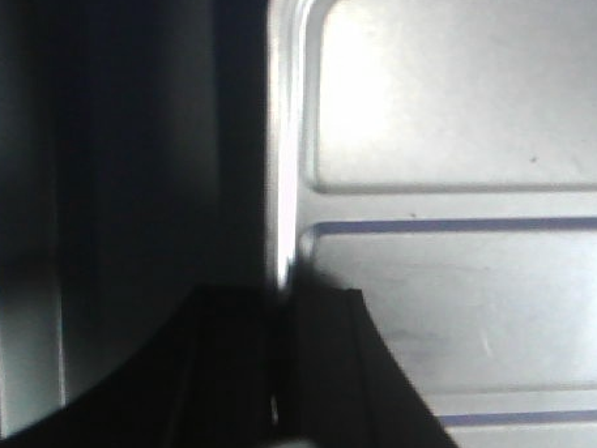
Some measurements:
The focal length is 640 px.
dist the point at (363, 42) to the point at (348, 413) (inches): 2.5
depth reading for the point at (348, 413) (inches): 3.3
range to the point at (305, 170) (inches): 4.7
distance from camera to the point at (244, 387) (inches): 3.5
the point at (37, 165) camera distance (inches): 4.8
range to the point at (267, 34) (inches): 4.2
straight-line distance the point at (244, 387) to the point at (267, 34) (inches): 2.2
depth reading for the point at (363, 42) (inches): 4.5
